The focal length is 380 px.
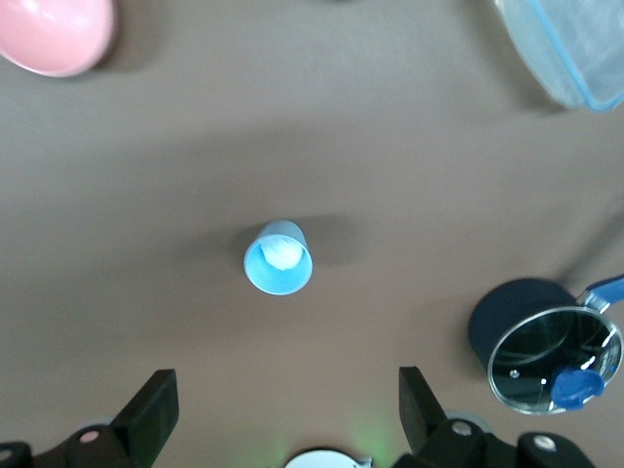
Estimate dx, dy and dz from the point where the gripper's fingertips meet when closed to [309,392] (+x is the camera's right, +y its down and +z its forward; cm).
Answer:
(0.3, 19.7, 45.1)

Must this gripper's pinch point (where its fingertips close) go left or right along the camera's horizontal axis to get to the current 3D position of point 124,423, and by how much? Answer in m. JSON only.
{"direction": "left", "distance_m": 0.047}

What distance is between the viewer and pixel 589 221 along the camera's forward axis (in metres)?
0.507

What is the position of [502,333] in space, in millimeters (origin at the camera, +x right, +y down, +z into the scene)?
(239, 125, 475)

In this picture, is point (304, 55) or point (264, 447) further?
point (264, 447)

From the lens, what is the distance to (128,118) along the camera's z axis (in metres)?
0.456

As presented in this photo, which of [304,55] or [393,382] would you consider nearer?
[304,55]

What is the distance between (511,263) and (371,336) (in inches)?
8.93

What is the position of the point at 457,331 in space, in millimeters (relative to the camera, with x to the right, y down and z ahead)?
(218, 147, 572)

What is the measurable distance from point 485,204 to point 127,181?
1.538ft

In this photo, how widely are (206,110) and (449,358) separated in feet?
1.655

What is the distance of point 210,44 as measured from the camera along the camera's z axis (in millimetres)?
427

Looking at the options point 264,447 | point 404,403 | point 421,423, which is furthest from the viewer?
point 264,447

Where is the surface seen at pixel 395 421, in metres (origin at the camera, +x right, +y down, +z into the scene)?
(0.138, 0.317, 0.639)

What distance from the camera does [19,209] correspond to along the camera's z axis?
0.497 meters

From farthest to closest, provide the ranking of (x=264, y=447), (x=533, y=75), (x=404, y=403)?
(x=264, y=447), (x=533, y=75), (x=404, y=403)

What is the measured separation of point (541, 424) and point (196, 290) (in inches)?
24.51

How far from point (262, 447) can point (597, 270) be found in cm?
60.5

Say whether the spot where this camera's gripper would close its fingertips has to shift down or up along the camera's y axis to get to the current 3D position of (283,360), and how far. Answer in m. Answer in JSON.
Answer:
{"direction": "down", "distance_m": 0.136}

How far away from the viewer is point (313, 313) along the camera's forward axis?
1.833 feet

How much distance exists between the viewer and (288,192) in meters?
0.492

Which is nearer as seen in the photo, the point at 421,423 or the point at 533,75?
the point at 421,423

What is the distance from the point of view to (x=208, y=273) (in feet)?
1.752

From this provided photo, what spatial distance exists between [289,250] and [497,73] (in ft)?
1.078

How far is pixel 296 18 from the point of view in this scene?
1.372 ft

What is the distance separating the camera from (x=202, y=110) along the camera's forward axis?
0.454 m

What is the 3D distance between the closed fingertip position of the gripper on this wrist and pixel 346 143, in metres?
0.354
